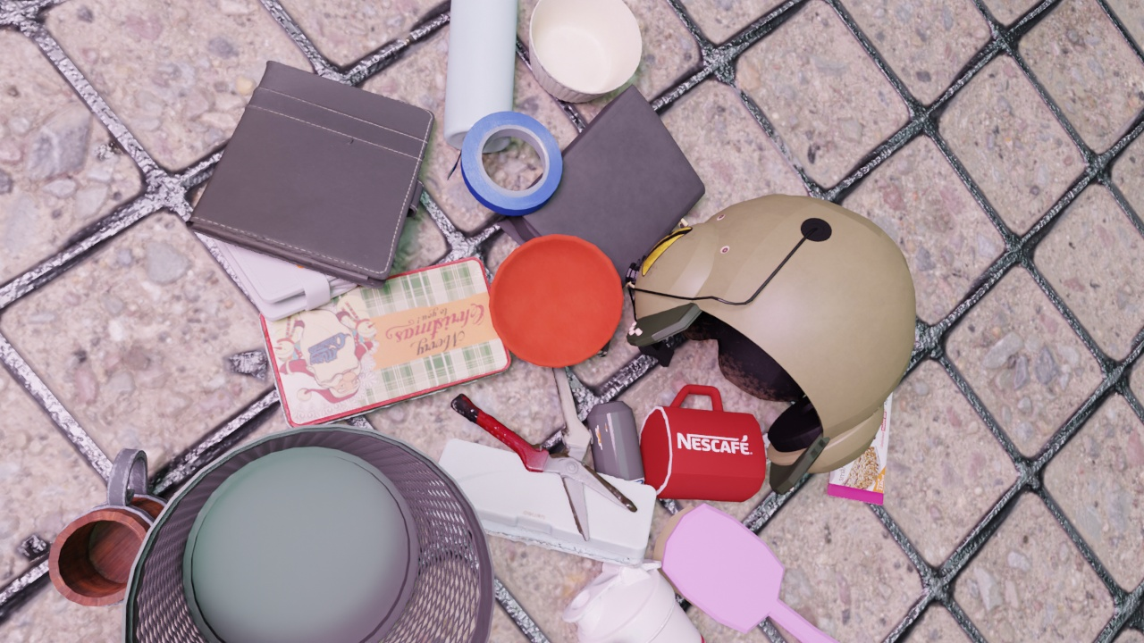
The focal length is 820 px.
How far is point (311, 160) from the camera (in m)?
0.71
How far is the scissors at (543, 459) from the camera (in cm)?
74.7
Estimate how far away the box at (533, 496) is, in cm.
73.1
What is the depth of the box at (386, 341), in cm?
74.1
